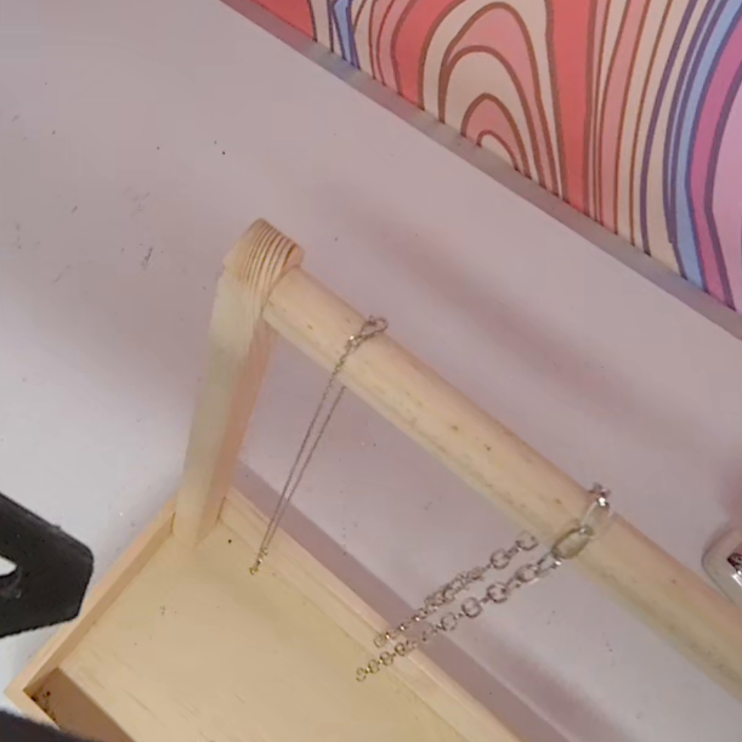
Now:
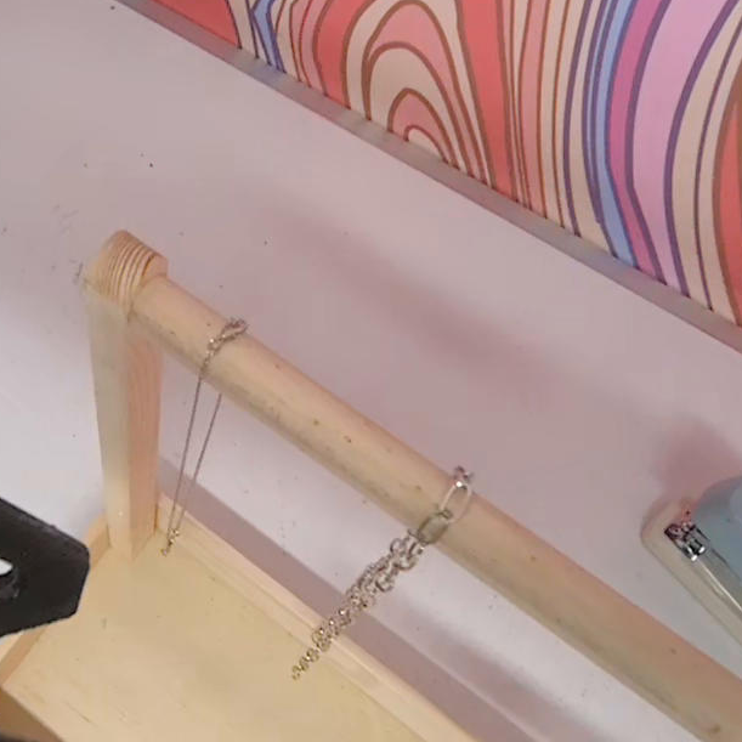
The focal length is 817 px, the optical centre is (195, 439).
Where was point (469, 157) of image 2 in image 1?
[542, 167]
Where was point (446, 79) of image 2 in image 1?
[527, 86]
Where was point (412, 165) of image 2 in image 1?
[485, 171]
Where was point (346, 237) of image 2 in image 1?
[417, 239]
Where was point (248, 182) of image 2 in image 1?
[320, 177]
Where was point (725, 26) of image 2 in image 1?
out of view
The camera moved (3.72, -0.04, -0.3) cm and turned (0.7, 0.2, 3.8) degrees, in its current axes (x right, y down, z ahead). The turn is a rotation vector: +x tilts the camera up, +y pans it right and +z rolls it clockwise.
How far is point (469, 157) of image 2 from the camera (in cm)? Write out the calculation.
In image 1: (542, 167)
Lens distortion: small, but non-square pixels can throw off triangulation
Depth ≈ 60.0 cm
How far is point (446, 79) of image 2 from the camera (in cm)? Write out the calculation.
In image 1: (527, 86)
Lens distortion: small, but non-square pixels can throw off triangulation
Depth ≈ 56.8 cm
